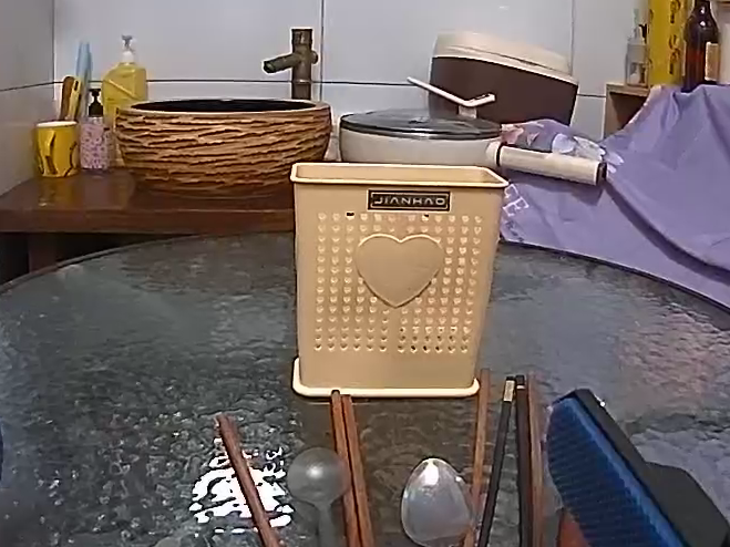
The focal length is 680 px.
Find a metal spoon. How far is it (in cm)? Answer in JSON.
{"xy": [434, 502], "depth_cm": 31.6}
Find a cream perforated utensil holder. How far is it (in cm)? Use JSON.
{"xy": [391, 241], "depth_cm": 43.6}
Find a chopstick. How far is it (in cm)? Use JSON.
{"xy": [225, 426], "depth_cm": 42.3}
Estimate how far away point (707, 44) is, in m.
1.132
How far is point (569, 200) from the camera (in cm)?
100.7
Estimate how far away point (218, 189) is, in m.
1.090
